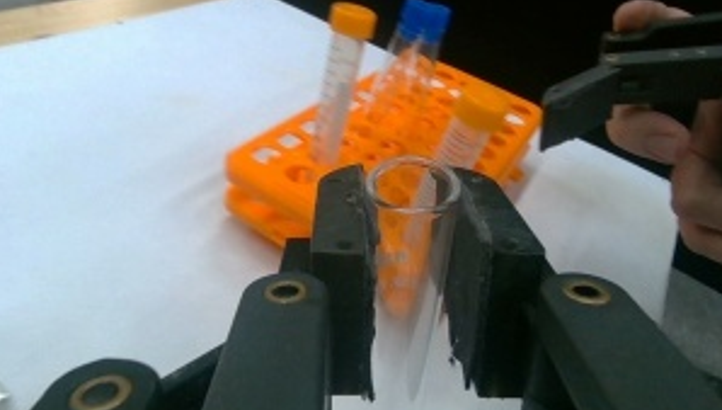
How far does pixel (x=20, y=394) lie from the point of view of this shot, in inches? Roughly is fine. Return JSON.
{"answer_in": 8}
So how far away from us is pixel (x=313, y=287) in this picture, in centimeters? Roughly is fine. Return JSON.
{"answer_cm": 7}
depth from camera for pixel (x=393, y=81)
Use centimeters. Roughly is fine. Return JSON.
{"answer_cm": 32}
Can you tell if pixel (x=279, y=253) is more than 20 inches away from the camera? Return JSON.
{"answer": false}
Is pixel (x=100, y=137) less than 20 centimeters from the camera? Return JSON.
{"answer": false}
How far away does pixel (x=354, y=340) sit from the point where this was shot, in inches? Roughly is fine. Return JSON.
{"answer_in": 3}
